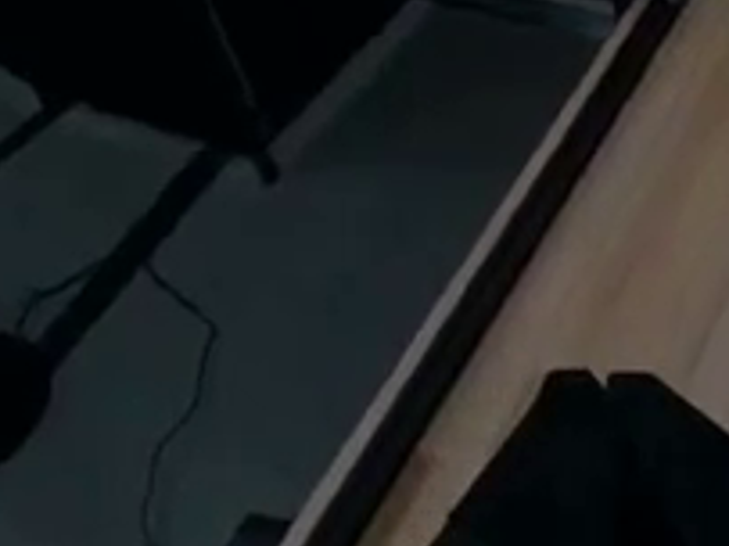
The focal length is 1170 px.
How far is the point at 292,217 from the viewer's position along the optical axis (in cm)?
206.2

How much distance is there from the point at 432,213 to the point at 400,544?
135.6cm

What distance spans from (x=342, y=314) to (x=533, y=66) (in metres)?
0.637

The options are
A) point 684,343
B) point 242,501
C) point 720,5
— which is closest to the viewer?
point 684,343

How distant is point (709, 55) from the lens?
0.838m

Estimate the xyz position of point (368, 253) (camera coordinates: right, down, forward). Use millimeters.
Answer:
(12, -34, 1966)

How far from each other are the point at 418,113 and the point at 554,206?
4.566ft

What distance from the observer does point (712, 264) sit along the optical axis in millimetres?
720

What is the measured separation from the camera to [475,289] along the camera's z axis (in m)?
0.736

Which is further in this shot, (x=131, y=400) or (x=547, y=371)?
(x=131, y=400)

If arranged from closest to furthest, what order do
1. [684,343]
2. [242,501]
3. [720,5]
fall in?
1. [684,343]
2. [720,5]
3. [242,501]

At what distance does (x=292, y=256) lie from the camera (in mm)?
2000

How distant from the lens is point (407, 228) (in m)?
1.980

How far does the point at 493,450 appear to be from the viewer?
67.9 centimetres

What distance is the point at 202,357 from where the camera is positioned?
1.907 m

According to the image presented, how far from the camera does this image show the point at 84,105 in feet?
7.860

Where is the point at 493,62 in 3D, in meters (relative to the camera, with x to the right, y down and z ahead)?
(0.251, -0.402, 2.200)

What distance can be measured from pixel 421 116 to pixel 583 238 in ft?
4.648

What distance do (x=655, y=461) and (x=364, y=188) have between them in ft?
6.509

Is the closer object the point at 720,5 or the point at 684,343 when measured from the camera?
the point at 684,343

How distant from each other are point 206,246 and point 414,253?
37.7cm

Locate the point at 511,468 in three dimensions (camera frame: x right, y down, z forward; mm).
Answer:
(11, 14, 82)

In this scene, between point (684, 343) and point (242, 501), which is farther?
point (242, 501)
